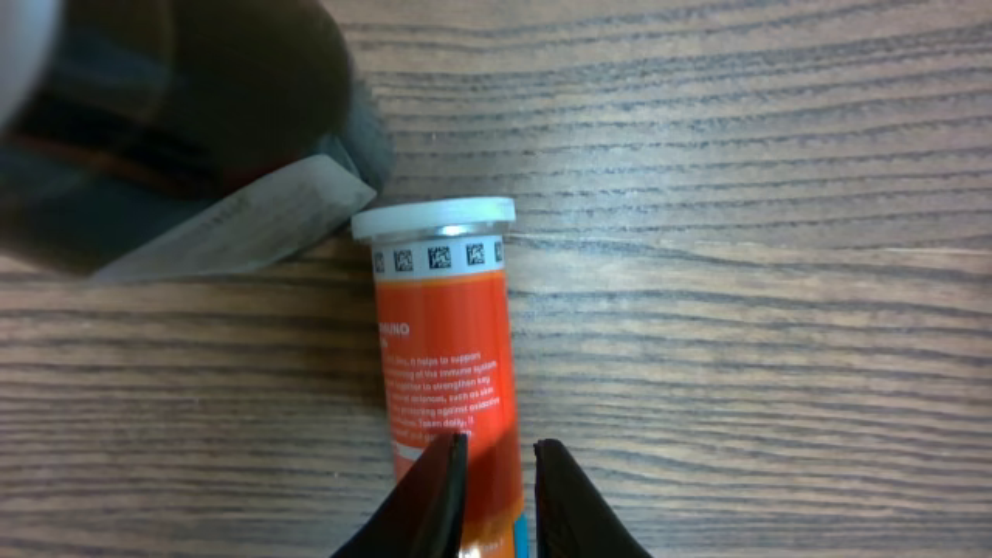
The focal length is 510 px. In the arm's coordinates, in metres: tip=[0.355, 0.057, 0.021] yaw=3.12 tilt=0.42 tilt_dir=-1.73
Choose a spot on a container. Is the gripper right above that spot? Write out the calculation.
Container: at (436, 239)
Going straight down, the gripper lands at: (494, 459)
Gap right in the picture ≈ -0.012 m
Gap up in the picture ≈ 0.042 m
Picture right, in the arm's axes = (cos(yaw), sin(yaw)) = (cos(3.12), sin(3.12)) = (-1.000, 0.022)
Picture up, in the arm's axes = (-sin(yaw), cos(yaw)) = (-0.022, -1.000)
Move = gap right × picture right + gap up × picture up = -0.012 × (-1.000, 0.022) + 0.042 × (-0.022, -1.000) = (0.011, -0.042) m
Goal = tip + move = (0.355, 0.057) + (0.011, -0.042) = (0.366, 0.015) m
Length of the move = √(0.011² + (-0.042)²) = 0.043 m
Lined up (within 0.02 m)? 0.043 ≥ 0.02, so no
